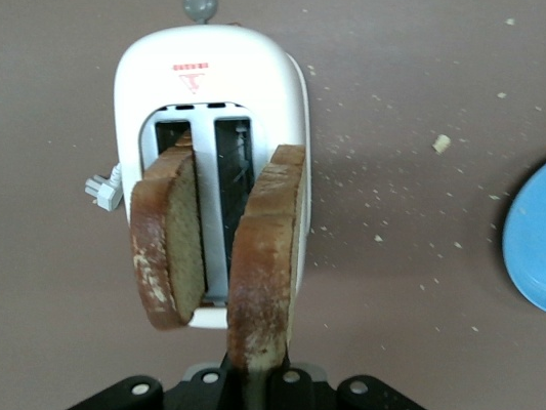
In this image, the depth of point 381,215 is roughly 43.9 centimetres.
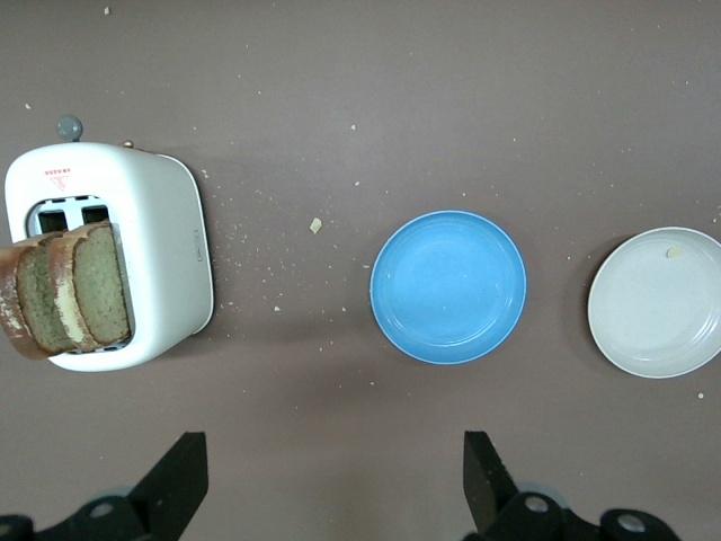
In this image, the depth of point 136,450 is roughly 61.4 centimetres.
